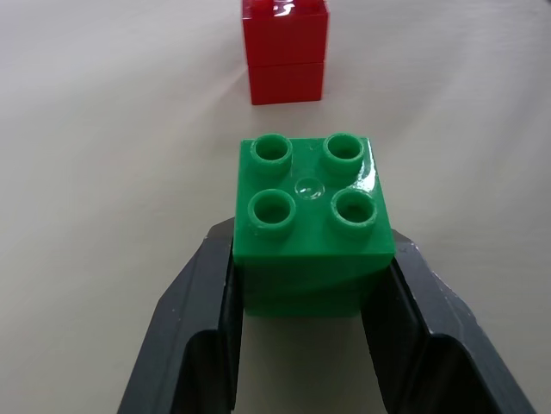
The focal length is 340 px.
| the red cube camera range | 13.2 centimeters |
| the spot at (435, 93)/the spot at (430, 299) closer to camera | the spot at (430, 299) |
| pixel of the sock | not in the image |
